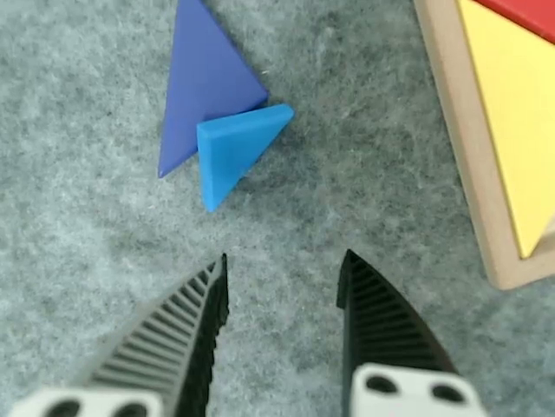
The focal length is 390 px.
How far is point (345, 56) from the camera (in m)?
0.144
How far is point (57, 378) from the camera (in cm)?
16.6
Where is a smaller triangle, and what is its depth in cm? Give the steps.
Location: (230, 148)
Opposite edges: (204, 121), (254, 162)
Size in pixels = √((254 − 204)² + (162 − 121)²) = 65 px
Real size ≈ 2.3 cm
Depth = focal length × real size / size in pixels = 390 × 2.3 / 65 = 13.8 cm
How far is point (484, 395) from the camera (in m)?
0.167
